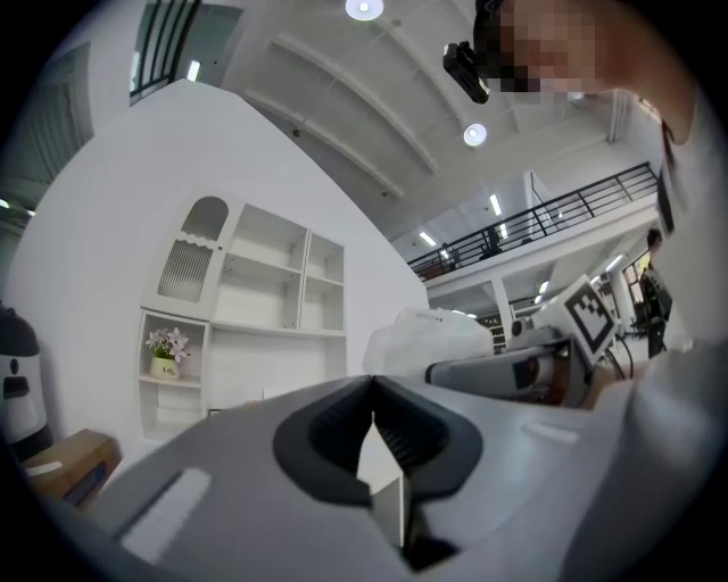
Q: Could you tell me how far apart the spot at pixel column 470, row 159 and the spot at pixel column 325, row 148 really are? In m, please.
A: The segment joining the spot at pixel column 470, row 159 and the spot at pixel column 325, row 148 has a length of 4.1 meters.
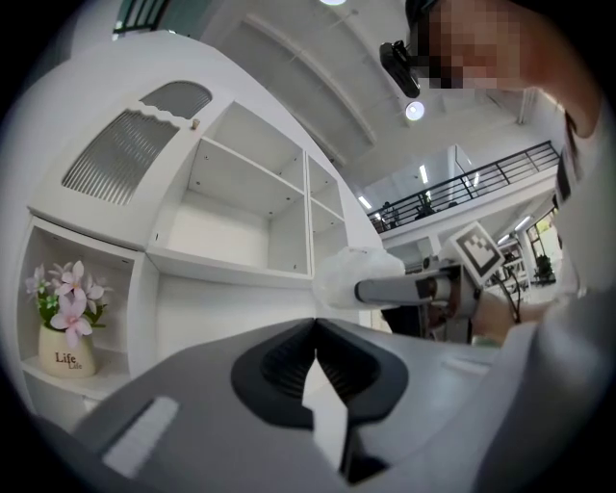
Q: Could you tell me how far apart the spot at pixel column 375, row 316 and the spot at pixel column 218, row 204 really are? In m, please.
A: The segment joining the spot at pixel column 375, row 316 and the spot at pixel column 218, row 204 has a length of 1.5 meters.
